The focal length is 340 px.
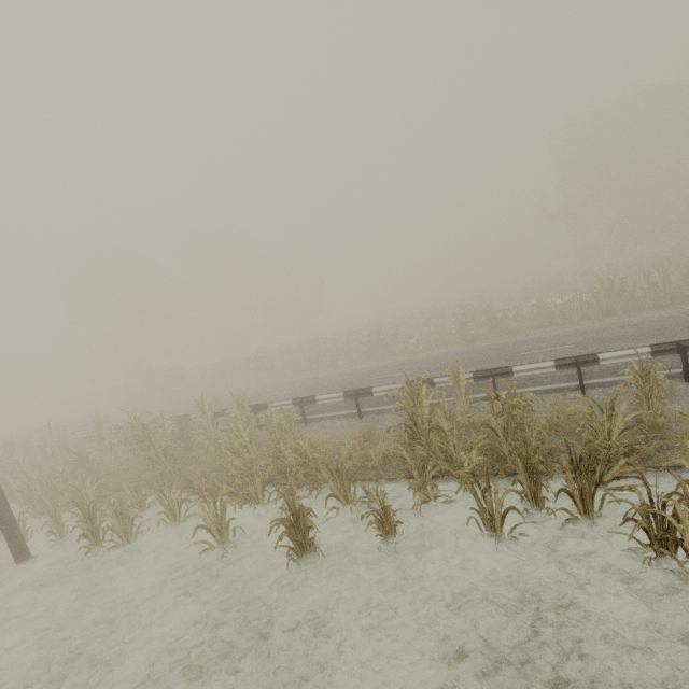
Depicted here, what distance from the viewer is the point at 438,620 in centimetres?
468

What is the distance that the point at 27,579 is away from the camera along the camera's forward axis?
26.3 ft

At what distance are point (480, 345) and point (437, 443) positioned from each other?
37.2 feet

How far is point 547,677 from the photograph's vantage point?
12.3 feet

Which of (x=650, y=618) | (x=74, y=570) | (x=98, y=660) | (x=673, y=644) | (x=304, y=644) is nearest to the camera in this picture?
(x=673, y=644)

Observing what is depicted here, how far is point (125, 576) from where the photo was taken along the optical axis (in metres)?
7.31

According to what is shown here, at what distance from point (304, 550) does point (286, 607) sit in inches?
32.8

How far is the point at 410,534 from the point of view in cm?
645

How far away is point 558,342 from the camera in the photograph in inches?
508

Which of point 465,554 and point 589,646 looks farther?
point 465,554

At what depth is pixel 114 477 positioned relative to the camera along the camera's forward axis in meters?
11.6

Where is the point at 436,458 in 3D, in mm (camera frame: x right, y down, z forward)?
(1883, 2323, 7047)

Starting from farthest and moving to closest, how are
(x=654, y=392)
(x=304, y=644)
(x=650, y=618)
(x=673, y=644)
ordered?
1. (x=654, y=392)
2. (x=304, y=644)
3. (x=650, y=618)
4. (x=673, y=644)

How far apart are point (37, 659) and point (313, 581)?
474cm

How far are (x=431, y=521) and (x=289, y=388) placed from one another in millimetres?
12032

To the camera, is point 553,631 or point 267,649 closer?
point 553,631

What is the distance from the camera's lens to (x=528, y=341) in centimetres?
1445

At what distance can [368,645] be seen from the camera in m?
4.59

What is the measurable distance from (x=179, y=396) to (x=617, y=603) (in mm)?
27409

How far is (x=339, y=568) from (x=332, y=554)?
0.42 m

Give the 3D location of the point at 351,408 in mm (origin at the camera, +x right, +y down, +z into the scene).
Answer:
(240, 2198, 11820)

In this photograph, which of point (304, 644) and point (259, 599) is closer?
point (304, 644)
